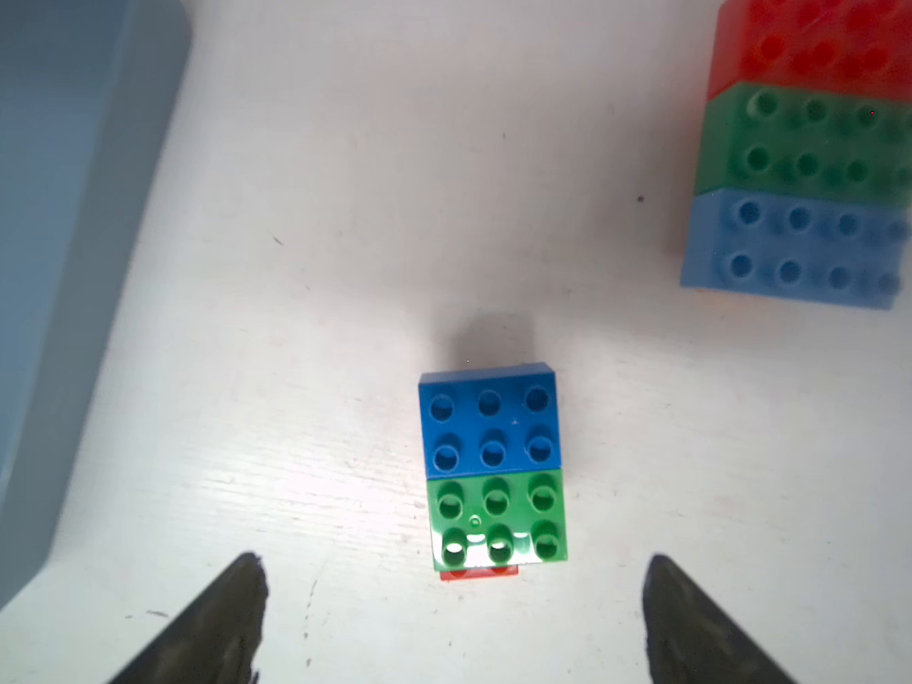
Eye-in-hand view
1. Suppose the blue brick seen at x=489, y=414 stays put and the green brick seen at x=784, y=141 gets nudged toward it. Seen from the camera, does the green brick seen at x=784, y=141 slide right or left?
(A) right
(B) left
B
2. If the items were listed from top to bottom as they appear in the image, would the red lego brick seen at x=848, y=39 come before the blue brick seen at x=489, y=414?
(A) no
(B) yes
B
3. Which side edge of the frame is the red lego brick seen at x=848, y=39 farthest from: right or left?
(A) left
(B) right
A
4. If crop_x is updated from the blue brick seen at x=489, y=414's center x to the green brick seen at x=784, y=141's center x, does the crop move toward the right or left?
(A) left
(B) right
B
